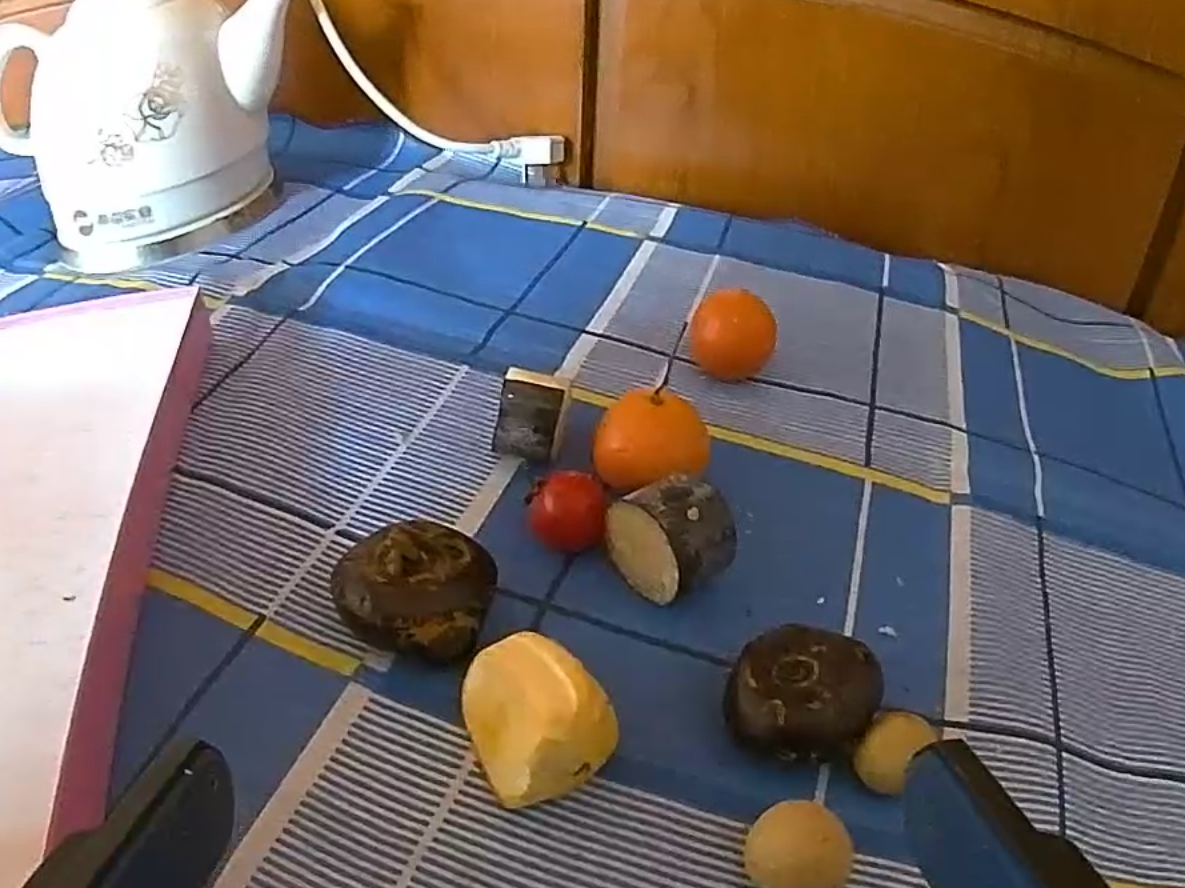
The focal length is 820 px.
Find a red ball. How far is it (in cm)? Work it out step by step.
Pixel: (564, 511)
Edge pixels: (566, 471), (566, 552)
Size in pixels = 552 - 471 = 81 px
True size ≈ 2.6 cm
Depth = focal length · true size / size in pixels = 820 · 2.6 / 81 = 26.3 cm
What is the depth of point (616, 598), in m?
0.26
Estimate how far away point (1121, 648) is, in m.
0.24
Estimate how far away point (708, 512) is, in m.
0.24
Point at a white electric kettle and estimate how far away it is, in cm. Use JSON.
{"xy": [149, 126], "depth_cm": 36.5}
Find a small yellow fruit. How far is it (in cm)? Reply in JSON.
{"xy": [800, 854], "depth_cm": 17.5}
